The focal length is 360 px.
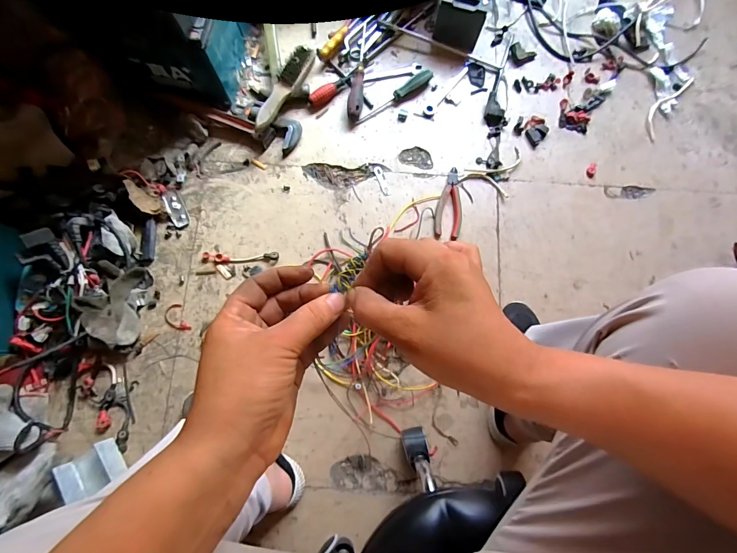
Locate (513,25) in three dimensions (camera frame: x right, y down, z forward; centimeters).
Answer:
(33.0, -57.3, 82.9)

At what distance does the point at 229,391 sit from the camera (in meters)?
0.199

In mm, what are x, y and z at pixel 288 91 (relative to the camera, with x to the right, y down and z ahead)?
(-159, -371, 727)

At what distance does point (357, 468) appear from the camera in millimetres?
633

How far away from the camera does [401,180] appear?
2.443 ft

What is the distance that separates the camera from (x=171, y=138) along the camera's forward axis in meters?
0.754

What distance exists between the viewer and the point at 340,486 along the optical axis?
62.5 centimetres

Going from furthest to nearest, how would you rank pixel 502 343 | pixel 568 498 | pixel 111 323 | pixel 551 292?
pixel 551 292 → pixel 111 323 → pixel 568 498 → pixel 502 343

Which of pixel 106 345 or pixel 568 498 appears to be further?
pixel 106 345

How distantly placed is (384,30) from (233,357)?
2.739ft

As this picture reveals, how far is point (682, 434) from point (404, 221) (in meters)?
0.579

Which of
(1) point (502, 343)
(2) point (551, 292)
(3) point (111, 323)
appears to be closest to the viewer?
(1) point (502, 343)

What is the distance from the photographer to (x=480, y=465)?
63.6cm

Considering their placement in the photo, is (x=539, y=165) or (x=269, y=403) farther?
(x=539, y=165)

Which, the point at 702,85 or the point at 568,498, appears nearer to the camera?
the point at 568,498

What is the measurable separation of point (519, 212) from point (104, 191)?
0.795 m

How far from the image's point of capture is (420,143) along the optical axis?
76.3 cm

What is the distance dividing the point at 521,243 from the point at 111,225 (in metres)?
0.779

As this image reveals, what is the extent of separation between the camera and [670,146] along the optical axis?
772 mm

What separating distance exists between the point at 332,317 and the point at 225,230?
0.548m

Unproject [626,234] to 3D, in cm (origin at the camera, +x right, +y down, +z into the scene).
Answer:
(51.1, -8.3, 72.0)

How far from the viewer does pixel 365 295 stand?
9.23 inches

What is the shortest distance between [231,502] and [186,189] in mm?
674
